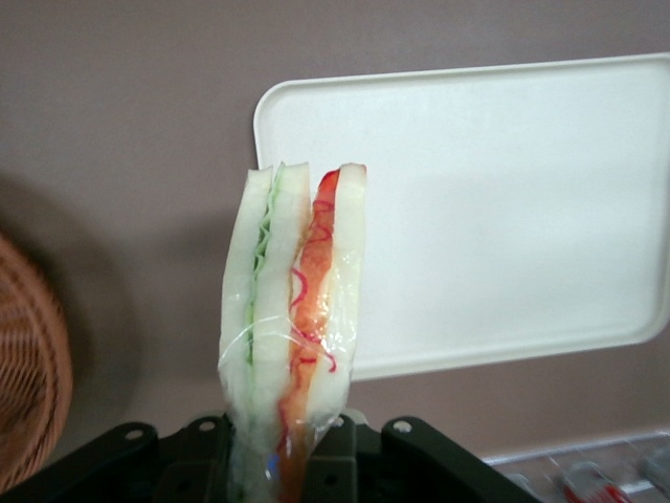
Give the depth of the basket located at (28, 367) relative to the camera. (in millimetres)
The basket located at (28, 367) sits about 352mm away.
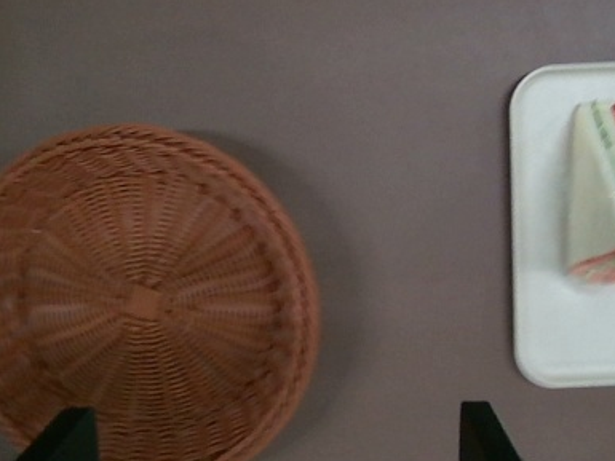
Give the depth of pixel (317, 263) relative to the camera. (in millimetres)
Pixel (317, 263) sits about 524mm away.
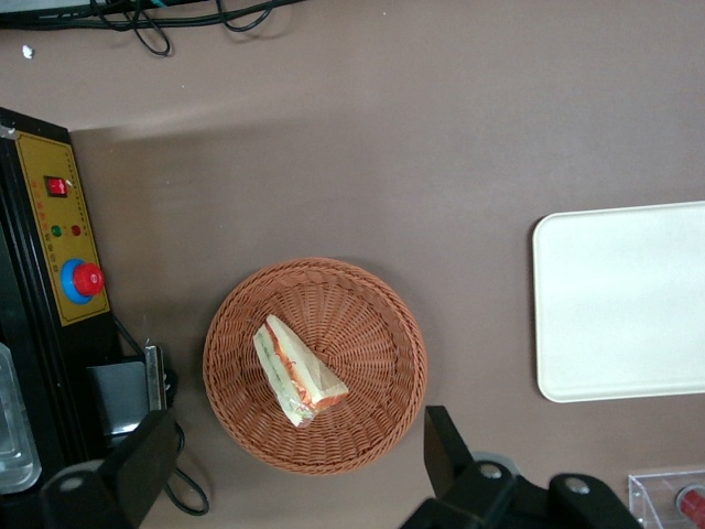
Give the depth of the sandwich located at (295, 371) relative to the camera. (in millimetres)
The sandwich located at (295, 371) sits about 511mm away.
